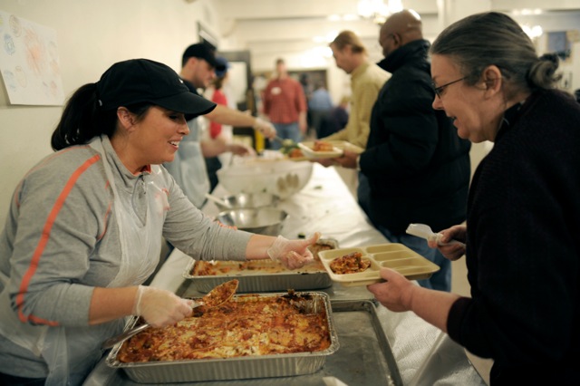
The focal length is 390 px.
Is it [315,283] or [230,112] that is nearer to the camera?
[315,283]

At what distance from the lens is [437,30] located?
10117mm

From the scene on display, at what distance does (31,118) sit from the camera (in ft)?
4.96

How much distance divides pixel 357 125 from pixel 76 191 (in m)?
2.44

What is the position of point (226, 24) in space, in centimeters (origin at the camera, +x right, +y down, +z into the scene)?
(-127, -337, 775)

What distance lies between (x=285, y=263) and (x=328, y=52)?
10.8 m

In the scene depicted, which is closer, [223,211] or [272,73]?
[223,211]

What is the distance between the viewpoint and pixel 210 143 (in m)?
3.37

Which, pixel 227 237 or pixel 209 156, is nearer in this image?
pixel 227 237

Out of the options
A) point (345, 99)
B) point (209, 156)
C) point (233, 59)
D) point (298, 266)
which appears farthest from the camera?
point (345, 99)

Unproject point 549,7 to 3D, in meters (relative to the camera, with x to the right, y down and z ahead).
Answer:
(3.93, -2.80, 5.88)

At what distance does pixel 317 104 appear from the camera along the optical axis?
983cm

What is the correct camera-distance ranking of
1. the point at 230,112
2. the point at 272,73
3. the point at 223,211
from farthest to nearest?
the point at 272,73
the point at 230,112
the point at 223,211

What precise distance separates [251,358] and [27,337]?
0.60 metres

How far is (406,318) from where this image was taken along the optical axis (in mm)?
1289

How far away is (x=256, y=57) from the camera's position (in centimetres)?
1366

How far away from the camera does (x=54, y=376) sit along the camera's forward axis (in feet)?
3.41

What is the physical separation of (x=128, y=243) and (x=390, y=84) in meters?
1.55

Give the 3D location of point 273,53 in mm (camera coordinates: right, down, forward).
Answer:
(-579, -4834, 13422)

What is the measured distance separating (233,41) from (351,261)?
951 cm

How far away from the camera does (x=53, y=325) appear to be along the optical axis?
94 cm

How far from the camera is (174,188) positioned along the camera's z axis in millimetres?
1447

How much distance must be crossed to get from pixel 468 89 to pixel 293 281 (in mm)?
912
